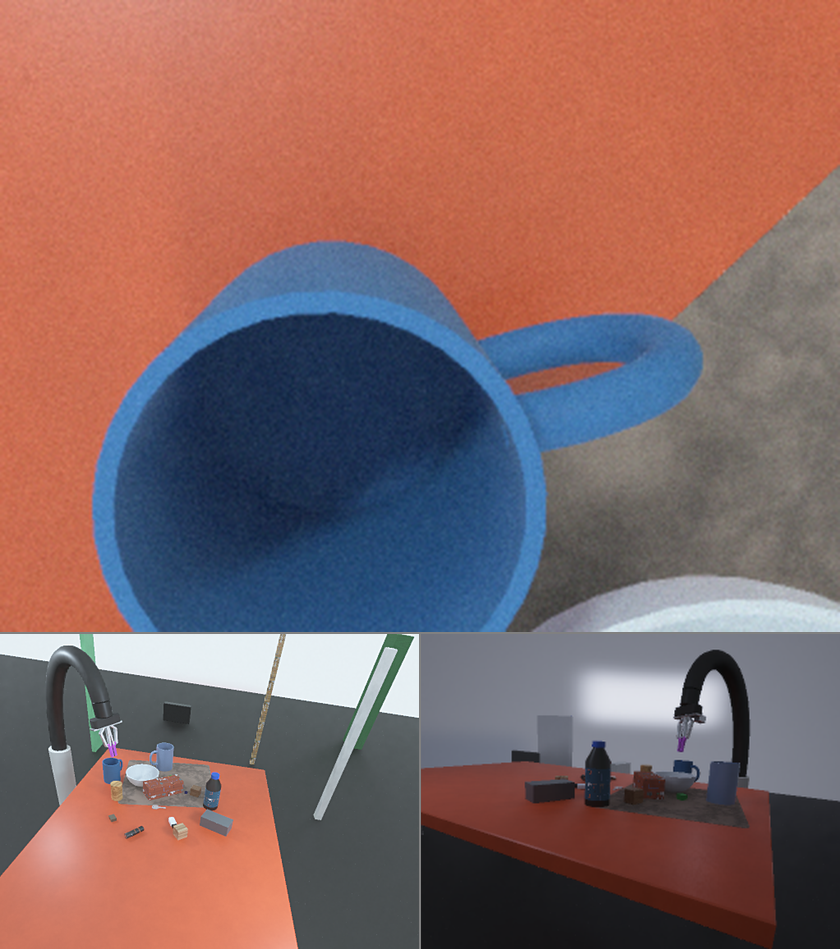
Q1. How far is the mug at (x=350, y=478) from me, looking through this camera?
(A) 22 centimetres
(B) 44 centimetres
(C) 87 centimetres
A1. A

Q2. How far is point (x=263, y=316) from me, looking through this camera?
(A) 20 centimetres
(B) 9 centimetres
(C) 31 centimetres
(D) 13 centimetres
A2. D

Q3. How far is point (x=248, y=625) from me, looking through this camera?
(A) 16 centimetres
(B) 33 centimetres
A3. A

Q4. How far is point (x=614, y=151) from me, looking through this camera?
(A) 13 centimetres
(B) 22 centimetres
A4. B

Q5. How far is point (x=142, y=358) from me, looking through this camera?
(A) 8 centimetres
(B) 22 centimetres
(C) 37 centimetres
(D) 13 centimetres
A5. B

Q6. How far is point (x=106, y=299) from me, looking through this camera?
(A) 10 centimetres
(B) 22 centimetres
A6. B

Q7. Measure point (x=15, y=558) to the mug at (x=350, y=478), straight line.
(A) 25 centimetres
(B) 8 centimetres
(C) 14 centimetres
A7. B

